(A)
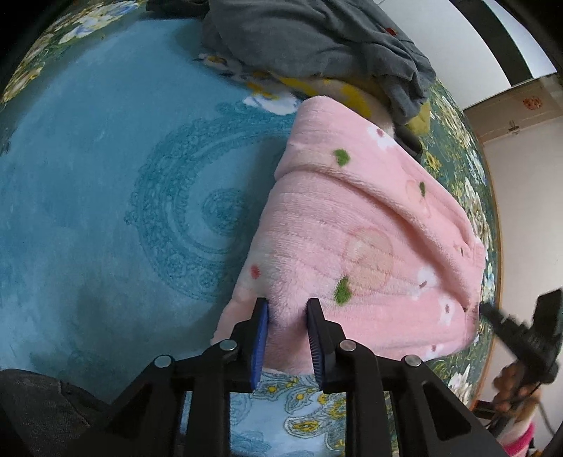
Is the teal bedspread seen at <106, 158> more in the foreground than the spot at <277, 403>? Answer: Yes
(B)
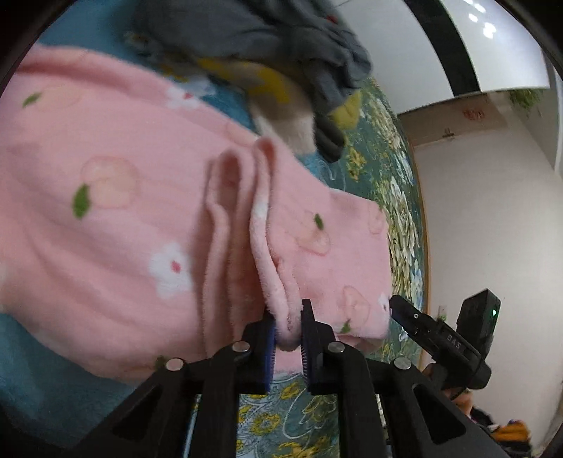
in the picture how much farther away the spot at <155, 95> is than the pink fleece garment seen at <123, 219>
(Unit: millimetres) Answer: Around 24 mm
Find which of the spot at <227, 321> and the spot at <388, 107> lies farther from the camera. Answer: The spot at <388, 107>
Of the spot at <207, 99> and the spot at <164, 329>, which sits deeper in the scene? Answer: The spot at <207, 99>
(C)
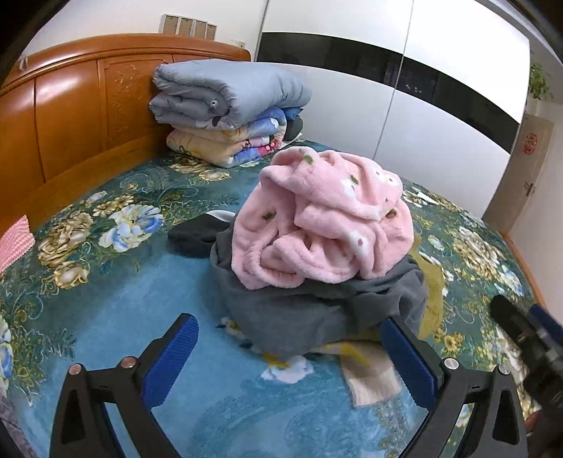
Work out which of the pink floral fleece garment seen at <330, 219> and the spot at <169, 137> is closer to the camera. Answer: The pink floral fleece garment seen at <330, 219>
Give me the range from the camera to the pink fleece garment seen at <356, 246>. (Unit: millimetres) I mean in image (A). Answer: Around 139 mm
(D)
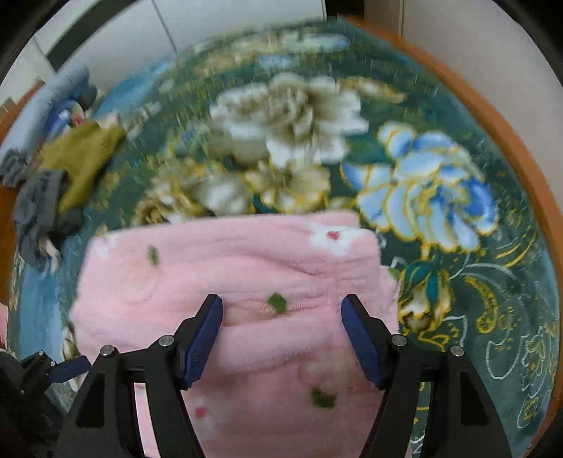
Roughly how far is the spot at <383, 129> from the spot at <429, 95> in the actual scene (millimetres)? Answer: Around 244 mm
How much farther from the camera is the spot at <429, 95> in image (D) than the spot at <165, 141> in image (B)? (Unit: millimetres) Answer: 189 mm
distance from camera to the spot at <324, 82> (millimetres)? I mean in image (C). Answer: Around 1226 mm
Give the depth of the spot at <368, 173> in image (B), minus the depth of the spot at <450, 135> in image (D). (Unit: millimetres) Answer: 176 mm
